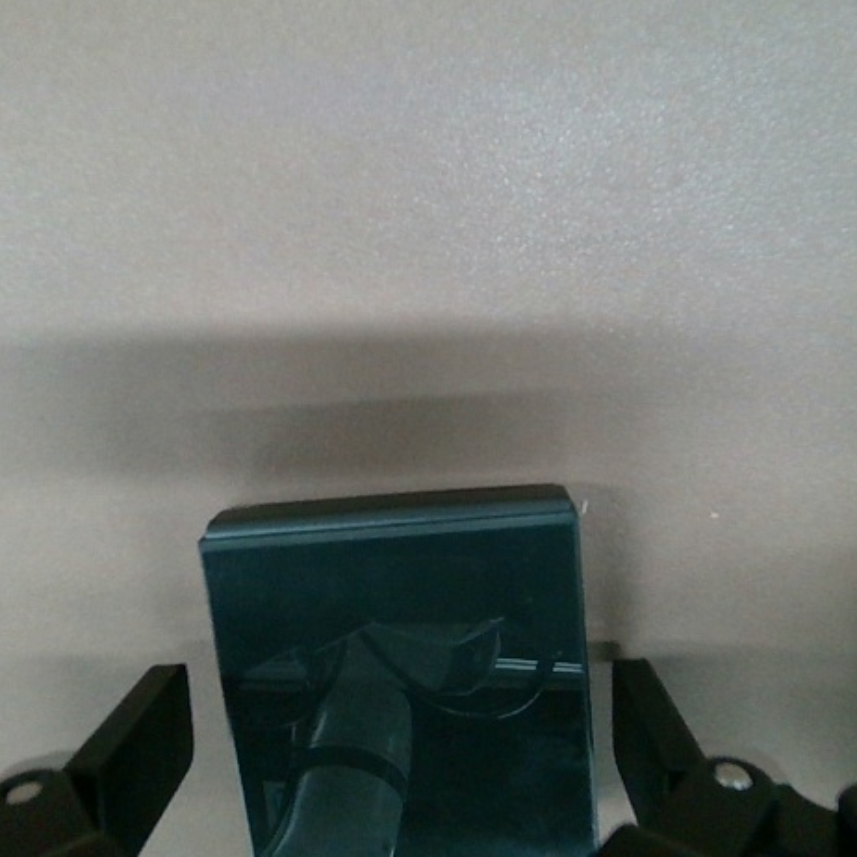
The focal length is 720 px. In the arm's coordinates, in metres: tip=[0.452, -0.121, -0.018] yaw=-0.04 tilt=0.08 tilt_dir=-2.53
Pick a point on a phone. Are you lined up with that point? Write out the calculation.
Phone: pixel (399, 616)
Going straight down, the gripper lands at: (401, 676)
Gap right in the picture ≈ 0.003 m
Gap up in the picture ≈ 0.028 m
Picture right, in the arm's axes = (cos(yaw), sin(yaw)) = (cos(-0.04), sin(-0.04)) = (0.999, -0.040)
Picture up, in the arm's axes = (-sin(yaw), cos(yaw)) = (0.040, 0.999)
Move = gap right × picture right + gap up × picture up = 0.003 × (0.999, -0.040) + 0.028 × (0.040, 0.999) = (0.004, 0.028) m
Goal = tip + move = (0.452, -0.121) + (0.004, 0.028) = (0.456, -0.093) m
Length of the move = √(0.004² + 0.028²) = 0.028 m
Lined up (within 0.02 m)? 0.028 ≥ 0.02, so no
